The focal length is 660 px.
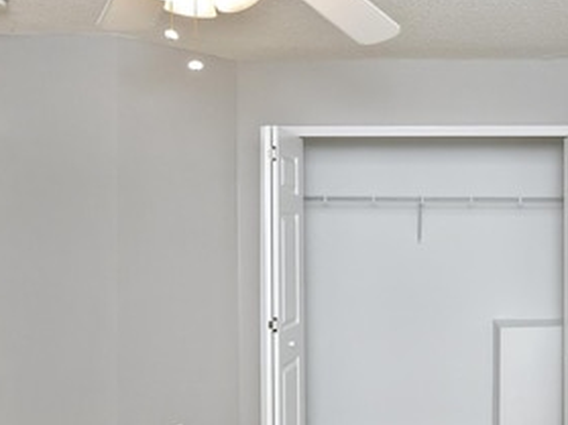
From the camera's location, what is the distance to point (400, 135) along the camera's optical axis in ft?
12.2

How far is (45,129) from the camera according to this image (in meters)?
3.70

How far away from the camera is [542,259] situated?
416cm

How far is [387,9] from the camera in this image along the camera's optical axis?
9.78 feet

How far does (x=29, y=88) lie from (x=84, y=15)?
59 centimetres

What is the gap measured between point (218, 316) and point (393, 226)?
52.7 inches

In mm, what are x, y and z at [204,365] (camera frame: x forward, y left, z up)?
(3774, 420, -856)

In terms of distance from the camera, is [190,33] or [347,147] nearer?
[190,33]

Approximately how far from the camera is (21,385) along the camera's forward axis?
364 cm

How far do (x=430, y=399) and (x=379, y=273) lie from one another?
0.94 metres

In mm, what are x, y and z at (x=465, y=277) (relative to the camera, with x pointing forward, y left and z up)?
(4291, -1221, -436)

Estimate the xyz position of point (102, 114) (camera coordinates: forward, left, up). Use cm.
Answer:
(363, 86, 47)

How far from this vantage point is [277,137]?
11.3 feet

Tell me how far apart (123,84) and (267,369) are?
1.61 meters

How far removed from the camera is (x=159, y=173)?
12.2 feet

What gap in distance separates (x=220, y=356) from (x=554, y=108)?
7.78 ft

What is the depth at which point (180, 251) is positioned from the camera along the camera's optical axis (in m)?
3.75

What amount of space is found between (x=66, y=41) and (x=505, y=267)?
2838mm

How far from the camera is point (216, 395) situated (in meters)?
3.79

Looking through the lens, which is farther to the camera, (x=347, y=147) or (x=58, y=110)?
(x=347, y=147)

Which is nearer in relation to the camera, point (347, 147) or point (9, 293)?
point (9, 293)
